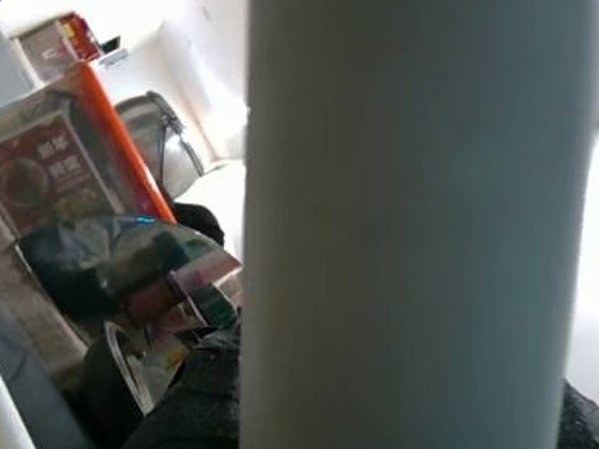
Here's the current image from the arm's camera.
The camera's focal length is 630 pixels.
Q1. Looking at this photo, what's the depth of point [8, 182] (inches)? Round it. Just the number.
A1. 47

Q2. Need the closer of point [252, 190] and point [11, 261] to the camera.
A2. point [252, 190]

Q3. Where along the depth axis is point [417, 2], counting from the camera (inches)? Round it. Just the number.
A3. 2

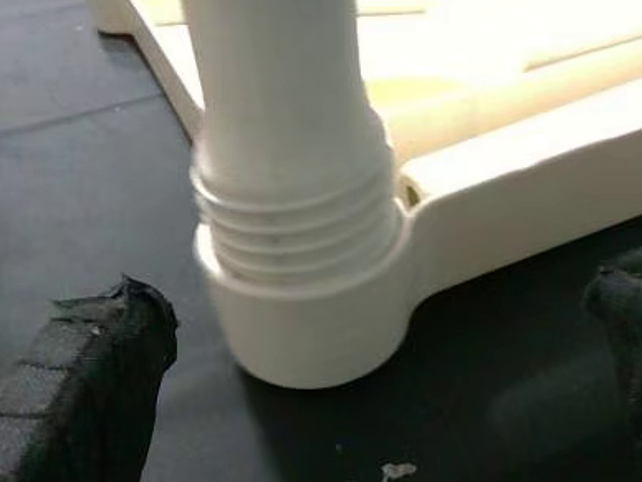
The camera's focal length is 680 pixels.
Q4. Looking at this photo, what's the depth of point [353, 287] (inches)? Round it. Just the number.
A4. 6

Q5. Need the closer of point [530, 290] and point [591, 123] to the camera.
A5. point [591, 123]

Q6. Where along the depth axis is point [297, 358], counting from the camera (inches)? Round it. Just the number.
A6. 6

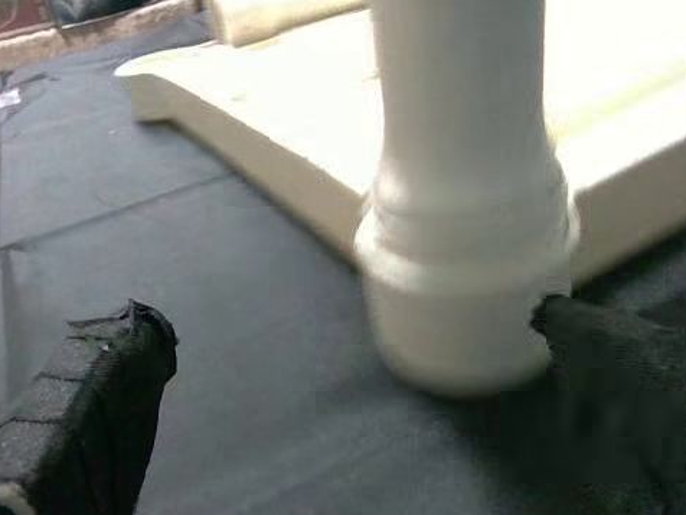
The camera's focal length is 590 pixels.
Q7. Looking at this photo, what's the depth of point [320, 460] (inches)? Round it. Just the number.
A7. 5

Q8. Need the closer of point [251, 23] and point [410, 367] to the camera.
A8. point [410, 367]

Q9. Where along the depth axis is point [126, 408], counting from the camera (inches)? Round it. Just the number.
A9. 3

